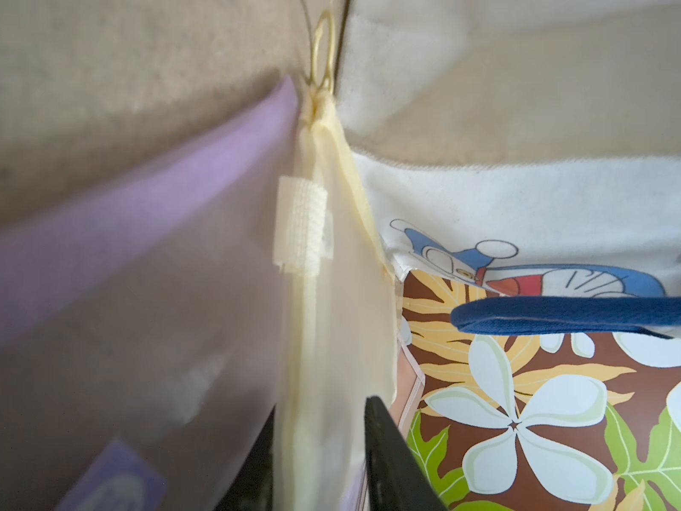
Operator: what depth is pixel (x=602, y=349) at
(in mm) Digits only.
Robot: 442
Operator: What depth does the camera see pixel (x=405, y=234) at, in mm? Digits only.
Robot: 212
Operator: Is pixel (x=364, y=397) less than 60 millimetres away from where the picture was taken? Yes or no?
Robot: no
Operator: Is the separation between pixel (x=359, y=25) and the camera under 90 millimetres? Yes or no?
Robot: no
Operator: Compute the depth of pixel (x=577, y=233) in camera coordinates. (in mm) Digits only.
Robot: 149
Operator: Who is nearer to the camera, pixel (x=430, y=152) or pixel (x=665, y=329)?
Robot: pixel (x=430, y=152)
